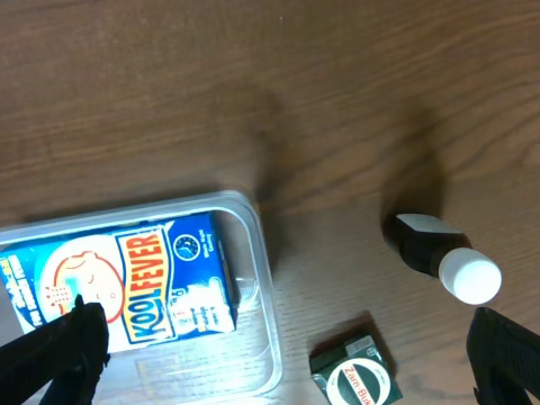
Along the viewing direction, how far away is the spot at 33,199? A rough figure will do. roughly 324 mm
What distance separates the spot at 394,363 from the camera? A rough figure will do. roughly 346 mm
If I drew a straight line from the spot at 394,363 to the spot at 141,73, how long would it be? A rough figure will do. roughly 348 mm
